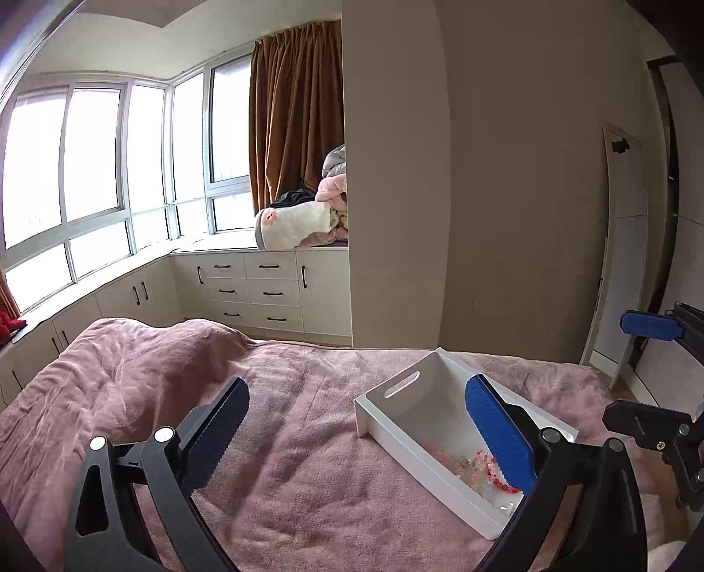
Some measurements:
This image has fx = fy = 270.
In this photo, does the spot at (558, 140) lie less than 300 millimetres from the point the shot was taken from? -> No
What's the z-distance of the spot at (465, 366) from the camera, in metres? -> Approximately 0.407 metres
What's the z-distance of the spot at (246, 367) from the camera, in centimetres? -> Approximately 55.6 centimetres
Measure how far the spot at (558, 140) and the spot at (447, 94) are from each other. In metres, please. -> Approximately 0.519 metres
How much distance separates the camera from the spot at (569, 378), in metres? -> Approximately 0.452 metres
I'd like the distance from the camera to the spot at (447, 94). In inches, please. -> Approximately 27.6 inches
